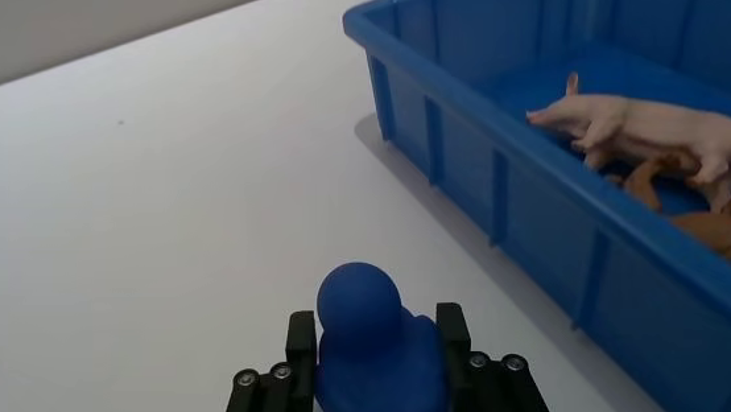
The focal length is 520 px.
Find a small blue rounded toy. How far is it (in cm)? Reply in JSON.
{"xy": [372, 351], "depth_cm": 15.4}
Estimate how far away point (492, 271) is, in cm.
20.6
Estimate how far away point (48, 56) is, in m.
0.429
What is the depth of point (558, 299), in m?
0.188
